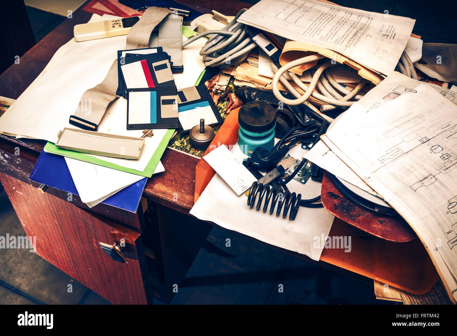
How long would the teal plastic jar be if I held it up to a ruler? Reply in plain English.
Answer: I'd put the teal plastic jar at 3.7 inches.
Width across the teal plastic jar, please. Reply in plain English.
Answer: It measures about 2.4 inches.
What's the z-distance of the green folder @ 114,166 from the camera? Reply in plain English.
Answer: The camera is 31.4 inches from the green folder @ 114,166.
